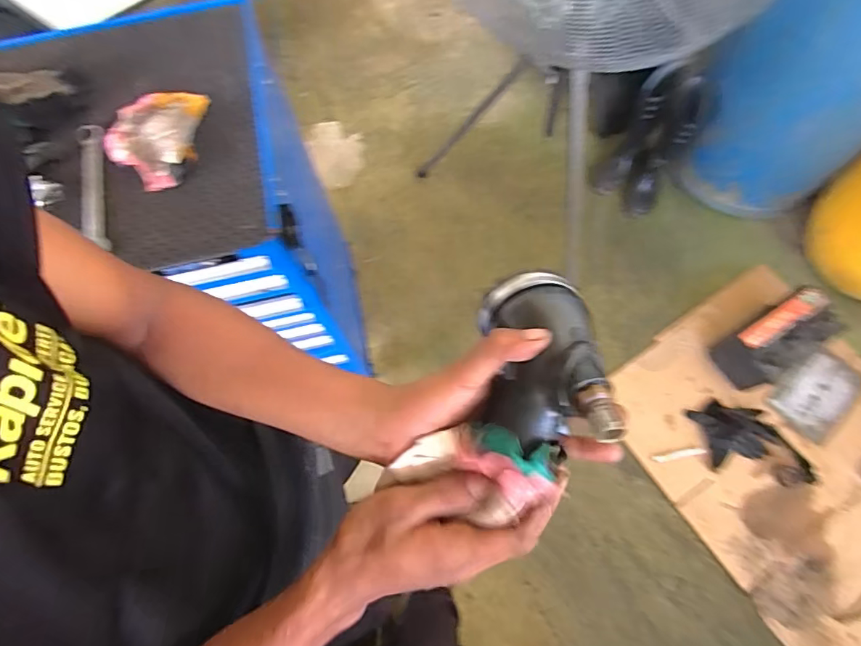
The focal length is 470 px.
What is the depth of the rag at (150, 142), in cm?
67.5
